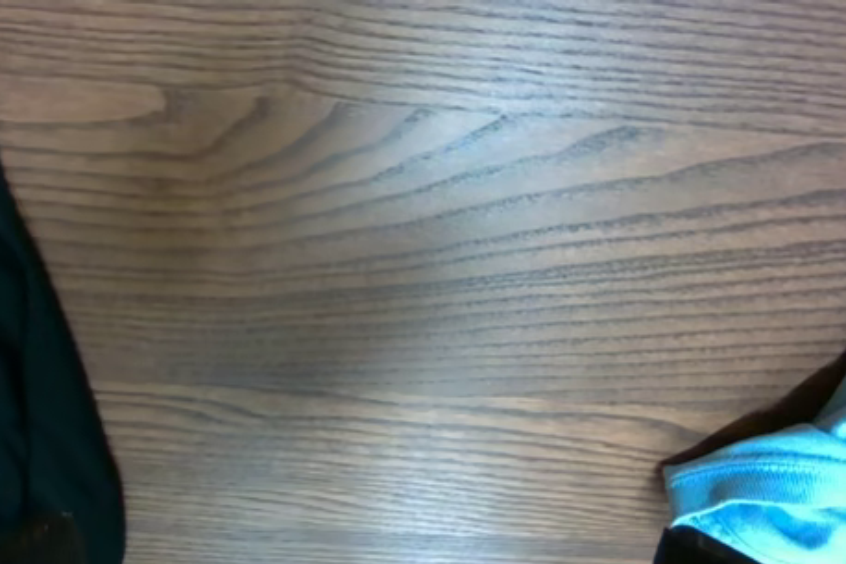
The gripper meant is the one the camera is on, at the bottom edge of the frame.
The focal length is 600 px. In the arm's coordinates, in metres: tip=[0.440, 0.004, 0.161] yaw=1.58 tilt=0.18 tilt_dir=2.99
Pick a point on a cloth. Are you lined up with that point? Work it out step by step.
Cloth: pixel (826, 498)
Where the gripper would land: (358, 306)
Offset right in the picture ≈ 0.201 m
Offset up in the picture ≈ -0.077 m
Picture right, in the arm's axes = (cos(yaw), sin(yaw)) = (cos(1.58), sin(1.58)) = (-0.009, 1.000)
Picture up, in the arm's axes = (-sin(yaw), cos(yaw)) = (-1.000, -0.009)
Move = offset right × picture right + offset up × picture up = 0.201 × (-0.009, 1.000) + (-0.077) × (-1.000, -0.009) = (0.075, 0.202) m
New position = tip + move = (0.440, 0.004) + (0.075, 0.202) = (0.515, 0.206) m
Length of the move = √(0.075² + 0.202²) = 0.215 m
Lined up (within 0.02 m)? 0.215 ≥ 0.02, so no
